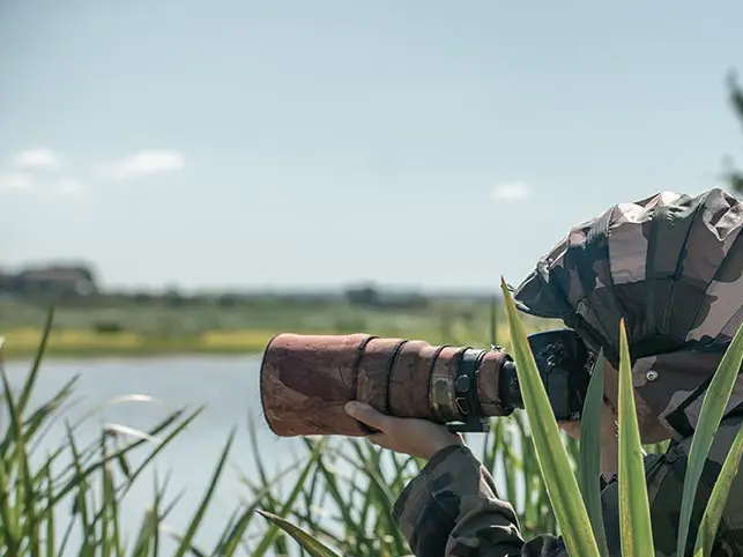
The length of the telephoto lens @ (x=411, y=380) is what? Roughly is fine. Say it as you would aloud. forty-five centimetres
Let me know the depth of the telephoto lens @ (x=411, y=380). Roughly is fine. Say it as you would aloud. two hundred sixty-seven centimetres
